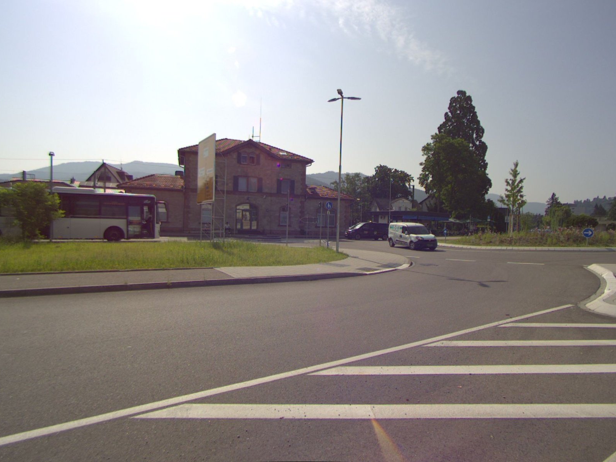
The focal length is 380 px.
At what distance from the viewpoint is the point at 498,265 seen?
49.9ft

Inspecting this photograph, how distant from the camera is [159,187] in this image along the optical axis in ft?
134

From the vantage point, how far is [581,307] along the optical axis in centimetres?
754

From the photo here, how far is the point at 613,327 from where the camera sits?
233 inches

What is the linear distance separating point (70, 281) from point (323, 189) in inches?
1542

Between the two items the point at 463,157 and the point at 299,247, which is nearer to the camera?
the point at 299,247

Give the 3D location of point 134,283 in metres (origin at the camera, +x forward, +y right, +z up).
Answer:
(9.41, -4.33, -1.27)

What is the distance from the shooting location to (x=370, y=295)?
8.71 metres

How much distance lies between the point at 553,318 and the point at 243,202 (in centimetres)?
4264

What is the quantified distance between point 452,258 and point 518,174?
20.6 m

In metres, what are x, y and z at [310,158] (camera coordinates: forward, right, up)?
(45.20, 0.27, 8.31)

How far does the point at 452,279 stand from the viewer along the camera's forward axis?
11.5 metres

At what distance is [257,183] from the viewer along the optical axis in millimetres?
43839

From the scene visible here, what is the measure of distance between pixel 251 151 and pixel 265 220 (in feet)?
30.7

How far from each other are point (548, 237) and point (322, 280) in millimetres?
24362

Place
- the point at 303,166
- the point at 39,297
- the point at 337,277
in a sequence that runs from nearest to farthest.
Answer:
1. the point at 39,297
2. the point at 337,277
3. the point at 303,166

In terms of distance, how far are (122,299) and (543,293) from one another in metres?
9.49

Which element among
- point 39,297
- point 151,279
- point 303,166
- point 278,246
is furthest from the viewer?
point 303,166

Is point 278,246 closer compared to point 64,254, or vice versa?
point 64,254

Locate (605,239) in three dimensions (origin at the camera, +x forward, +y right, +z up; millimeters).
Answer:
(28153, 21947, -622)

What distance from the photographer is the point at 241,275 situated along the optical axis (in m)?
11.0

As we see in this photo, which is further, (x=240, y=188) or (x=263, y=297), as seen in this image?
(x=240, y=188)

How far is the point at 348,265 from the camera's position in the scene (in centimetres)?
1423
